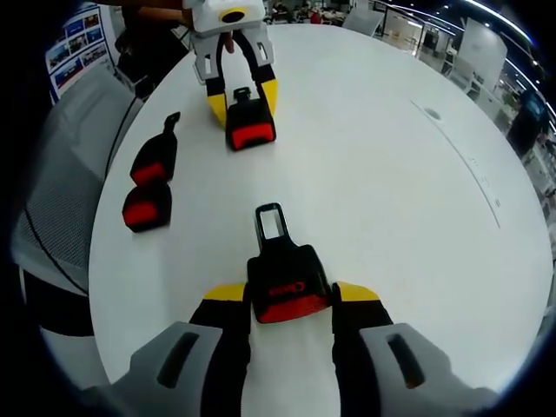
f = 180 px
depth to point (216, 77): 17 cm
real distance point (216, 77) to point (310, 168): 15 cm
distance point (371, 128) to point (433, 261): 18 cm
